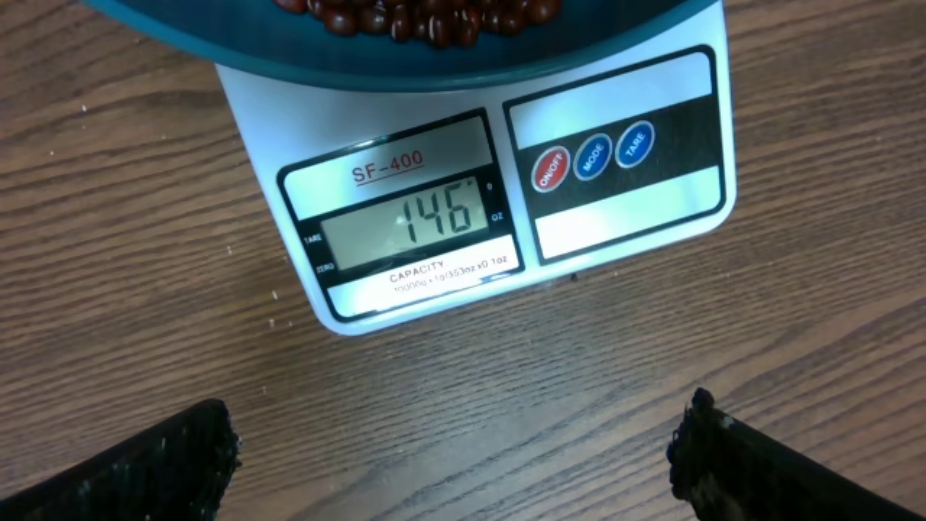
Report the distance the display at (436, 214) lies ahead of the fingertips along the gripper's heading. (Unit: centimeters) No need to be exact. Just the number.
8

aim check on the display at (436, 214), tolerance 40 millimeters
Yes

